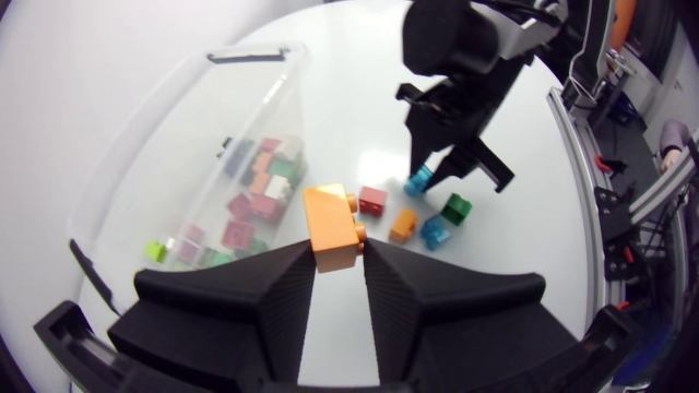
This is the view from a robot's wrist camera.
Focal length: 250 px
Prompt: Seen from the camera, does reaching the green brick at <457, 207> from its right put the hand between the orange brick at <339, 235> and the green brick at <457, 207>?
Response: no

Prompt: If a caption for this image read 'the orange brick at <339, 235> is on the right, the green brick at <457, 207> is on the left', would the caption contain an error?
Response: yes

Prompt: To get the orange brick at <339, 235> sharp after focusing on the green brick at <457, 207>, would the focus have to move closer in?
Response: yes

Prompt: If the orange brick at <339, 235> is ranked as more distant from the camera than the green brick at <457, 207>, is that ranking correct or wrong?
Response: wrong

